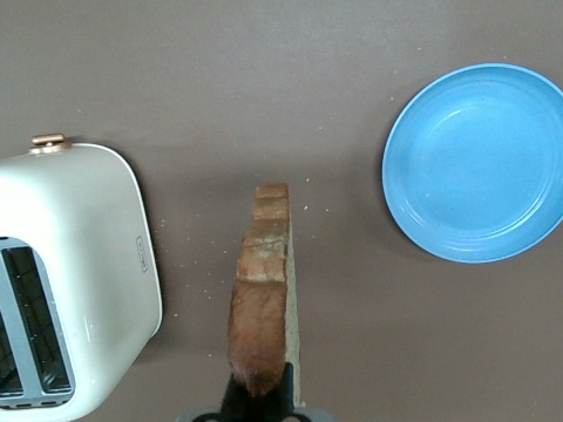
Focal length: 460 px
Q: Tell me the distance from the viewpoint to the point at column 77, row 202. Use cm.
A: 37.3 centimetres
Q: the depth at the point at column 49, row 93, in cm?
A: 47.8 centimetres
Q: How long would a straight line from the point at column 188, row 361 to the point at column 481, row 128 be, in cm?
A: 42.1 centimetres
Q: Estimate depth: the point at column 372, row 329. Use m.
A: 0.521 metres
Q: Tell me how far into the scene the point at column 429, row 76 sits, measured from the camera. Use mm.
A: 449 millimetres
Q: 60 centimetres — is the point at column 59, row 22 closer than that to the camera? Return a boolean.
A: true
